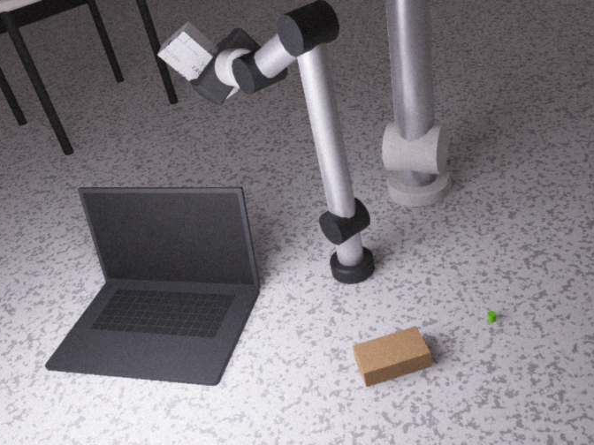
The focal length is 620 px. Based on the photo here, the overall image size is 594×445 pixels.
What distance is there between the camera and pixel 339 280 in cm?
119.9

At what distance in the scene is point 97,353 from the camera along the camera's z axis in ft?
3.79

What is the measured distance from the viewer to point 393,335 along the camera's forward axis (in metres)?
1.02

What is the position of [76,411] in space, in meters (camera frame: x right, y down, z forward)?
(-0.373, 0.321, 1.068)

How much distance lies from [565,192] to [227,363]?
0.79 meters

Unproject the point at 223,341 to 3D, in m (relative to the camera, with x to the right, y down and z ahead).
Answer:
(-0.132, 0.214, 1.121)

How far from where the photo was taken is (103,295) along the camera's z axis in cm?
129.4

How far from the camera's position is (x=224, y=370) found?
107.5 centimetres

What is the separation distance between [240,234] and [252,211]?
297mm

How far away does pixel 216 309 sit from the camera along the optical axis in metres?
1.19

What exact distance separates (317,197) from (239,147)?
0.37 m

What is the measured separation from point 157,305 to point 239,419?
1.122ft

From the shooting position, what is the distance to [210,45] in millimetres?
1293

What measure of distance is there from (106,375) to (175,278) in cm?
23.7

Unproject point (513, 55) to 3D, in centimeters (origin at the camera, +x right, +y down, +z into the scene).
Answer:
(67.8, -52.6, 191.4)

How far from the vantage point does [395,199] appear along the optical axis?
138.1cm

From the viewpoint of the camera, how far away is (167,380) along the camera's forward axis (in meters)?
1.08
